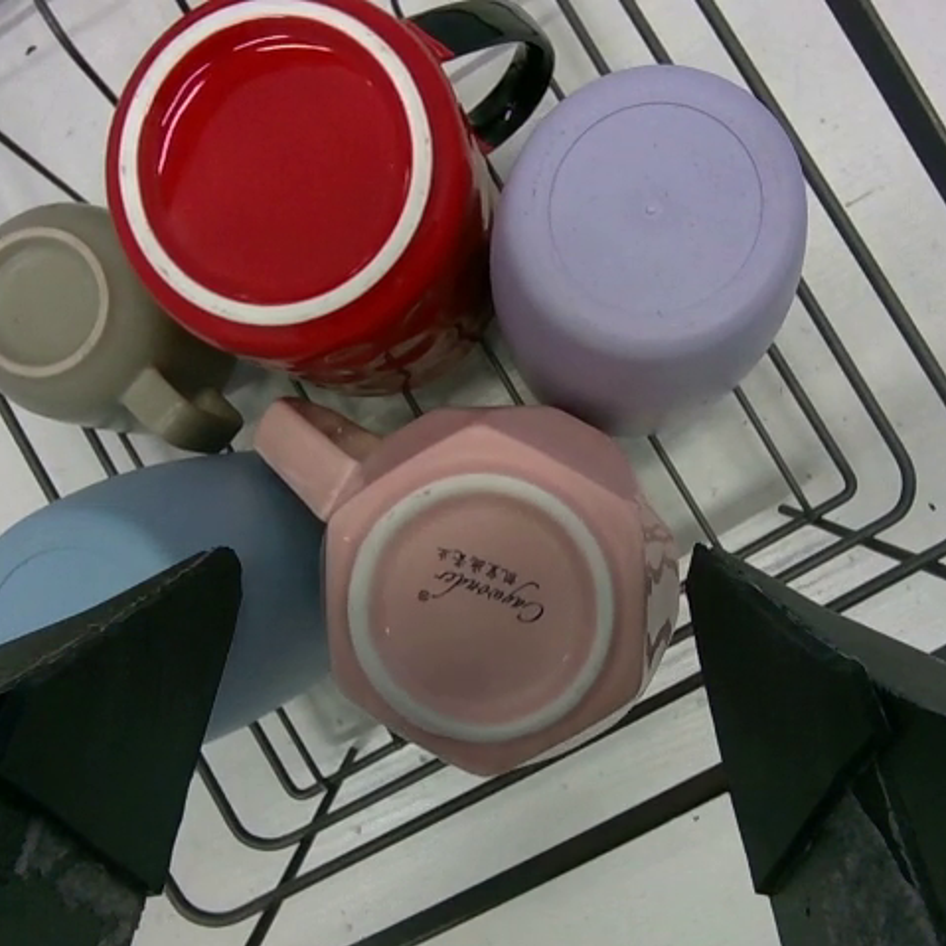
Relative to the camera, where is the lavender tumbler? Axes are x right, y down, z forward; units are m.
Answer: (0.027, -0.044, 0.133)
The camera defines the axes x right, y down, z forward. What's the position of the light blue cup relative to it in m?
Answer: (-0.077, 0.012, 0.147)
